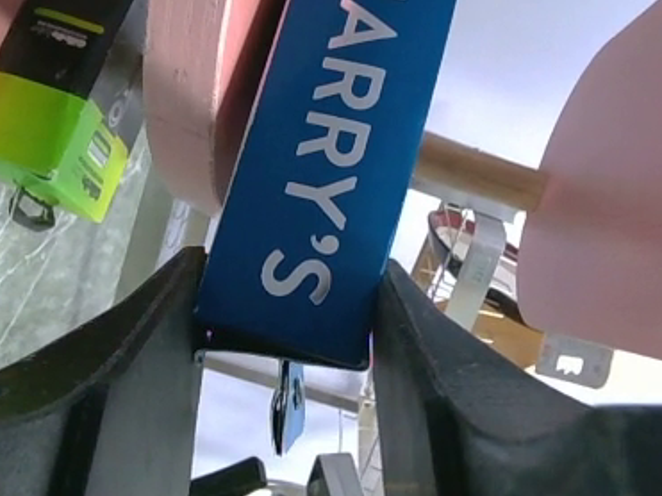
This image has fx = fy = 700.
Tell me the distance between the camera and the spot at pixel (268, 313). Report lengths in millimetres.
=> around 131 millimeters
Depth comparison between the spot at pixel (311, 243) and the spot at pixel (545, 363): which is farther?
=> the spot at pixel (545, 363)
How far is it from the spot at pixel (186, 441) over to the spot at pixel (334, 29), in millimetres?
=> around 83 millimeters
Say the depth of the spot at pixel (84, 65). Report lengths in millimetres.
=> around 346 millimeters
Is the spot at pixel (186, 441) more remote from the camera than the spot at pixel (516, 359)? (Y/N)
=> N
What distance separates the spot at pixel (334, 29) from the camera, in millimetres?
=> around 139 millimeters
